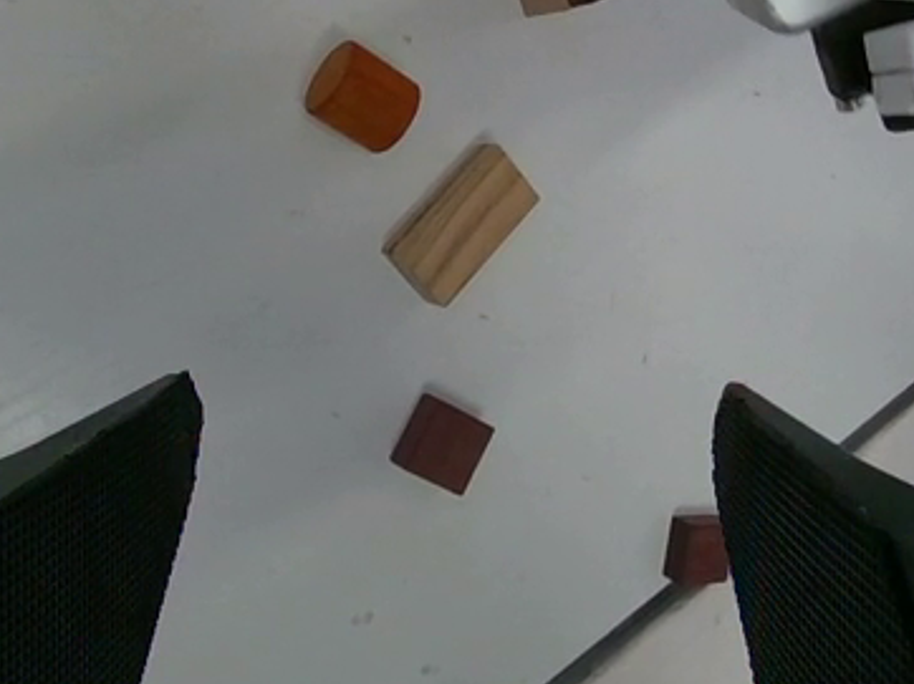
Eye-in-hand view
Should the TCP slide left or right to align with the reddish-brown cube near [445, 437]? left
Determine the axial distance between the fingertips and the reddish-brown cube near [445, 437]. ~115 millimeters
